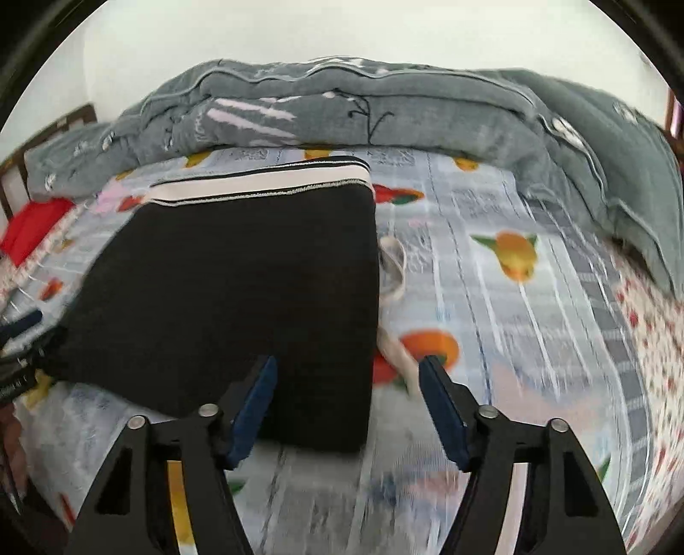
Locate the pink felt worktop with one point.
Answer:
I can't tell, because I don't see any pink felt worktop.
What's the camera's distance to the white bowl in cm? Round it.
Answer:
This image doesn't seem to have a white bowl in it.
